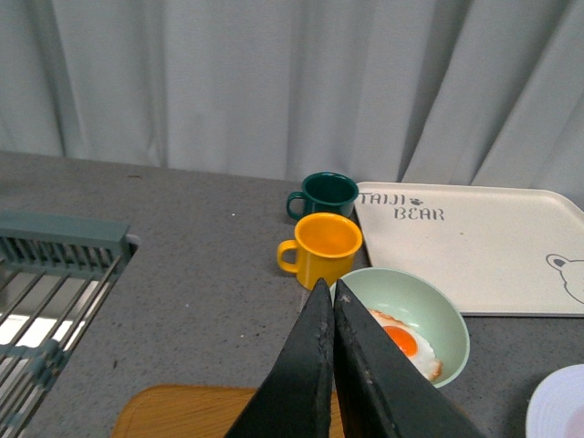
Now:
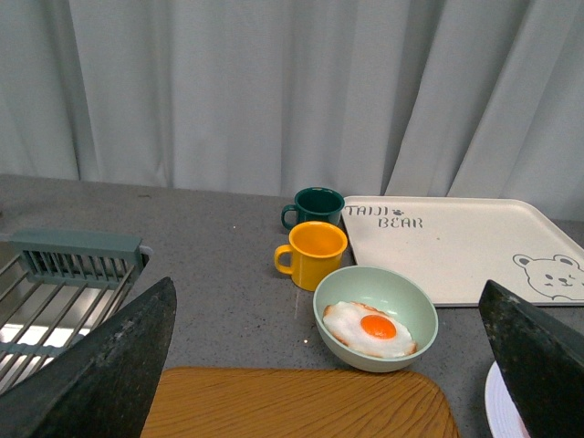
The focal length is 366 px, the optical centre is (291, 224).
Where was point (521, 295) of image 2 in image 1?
[557, 303]
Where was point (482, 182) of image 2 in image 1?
[511, 171]
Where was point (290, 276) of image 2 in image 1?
[295, 274]
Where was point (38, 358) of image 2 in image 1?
[10, 359]
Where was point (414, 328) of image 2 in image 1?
[438, 344]
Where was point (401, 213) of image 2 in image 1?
[420, 202]
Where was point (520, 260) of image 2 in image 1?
[555, 261]
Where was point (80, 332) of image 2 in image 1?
[57, 332]
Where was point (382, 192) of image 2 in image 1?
[399, 179]
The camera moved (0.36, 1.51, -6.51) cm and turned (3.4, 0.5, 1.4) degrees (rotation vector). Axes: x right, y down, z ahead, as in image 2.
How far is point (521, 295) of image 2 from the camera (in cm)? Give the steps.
Same point in image 1: (557, 303)
Lens distortion: small
Corrected for the turn = (557, 303) rotated by (-3.4, -0.5, -1.4) degrees = (558, 319)
Parallax in x = 558 - 521 = 37 px
Pixels from centre = 558 - 291 = 267 px
Depth = (focal length · move right - pixels from centre · move ahead) / parallax = (366 · 0.36 - 267 · (-6.51)) / 37 = (131.76 - (-1738.17)) / 37 = 1869.93 / 37 = 50.5 cm
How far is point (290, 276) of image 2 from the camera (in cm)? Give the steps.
Same point in image 1: (295, 274)
Lens distortion: small
Corrected for the turn = (295, 274) rotated by (-3.4, -0.5, -1.4) degrees = (293, 296)
Parallax in y = 296 - 276 = 20 px
Pixels from centre = 296 - 224 = 72 px
Depth = (focal length · move down - pixels from centre · move ahead) / parallax = (366 · 1.51 - 72 · (-6.51)) / 20 = (552.66 - (-468.72)) / 20 = 1021.38 / 20 = 51.1 cm
